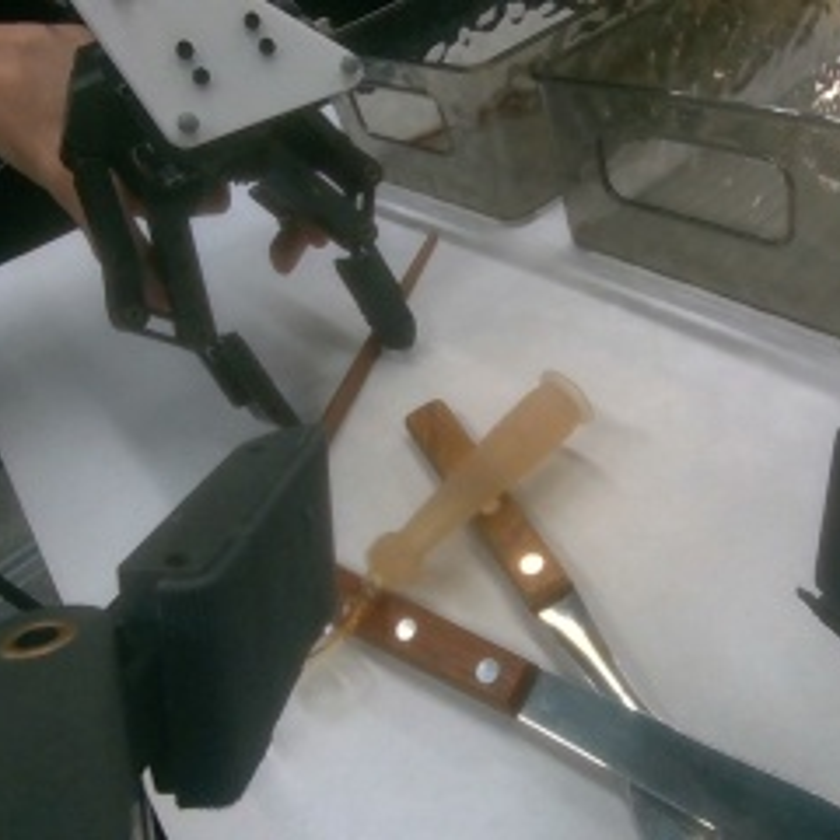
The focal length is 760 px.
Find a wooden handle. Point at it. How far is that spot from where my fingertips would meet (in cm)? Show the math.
Where the fingertips would meet: at (566, 479), depth ≈ 11.2 cm
Wooden handle: at (397, 624), depth ≈ 20.4 cm
Ahead = object depth - fingertip depth = 20.4 - 11.2 = 9.2 cm
Right of the fingertips ≈ -3.8 cm
Down from the fingertips ≈ 4.6 cm
Distance = √(ahead² + right² + down²) = √(9.2² + (-3.8)² + 4.6²) = 11.0 cm
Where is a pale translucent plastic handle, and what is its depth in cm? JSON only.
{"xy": [551, 411], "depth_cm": 22.8}
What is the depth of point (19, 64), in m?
0.264
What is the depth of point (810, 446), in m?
0.226
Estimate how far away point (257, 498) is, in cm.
7.9
